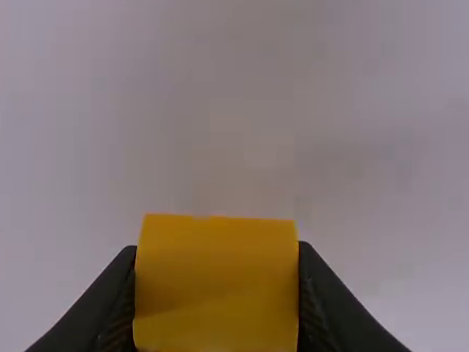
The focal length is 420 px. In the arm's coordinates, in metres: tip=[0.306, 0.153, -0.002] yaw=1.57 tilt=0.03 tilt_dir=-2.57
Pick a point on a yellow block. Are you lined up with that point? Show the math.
Yellow block: pixel (215, 254)
Where the gripper would land: (213, 267)
Error right in the image ≈ 0.000 m
Error up in the image ≈ 0.012 m
Image right, in the arm's axes = (cos(yaw), sin(yaw)) = (cos(1.57), sin(1.57)) = (0.001, 1.000)
Image up, in the arm's axes = (-sin(yaw), cos(yaw)) = (-1.000, 0.001)
Move = error right × image right + error up × image up = 0.000 × (0.001, 1.000) + 0.012 × (-1.000, 0.001) = (-0.012, 0.000) m
Goal = tip + move = (0.306, 0.153) + (-0.012, 0.000) = (0.294, 0.153) m
Distance to move = √((-0.012)² + 0.000²) = 0.012 m
Lined up (within 0.02 m)? 0.012 < 0.02, so yes
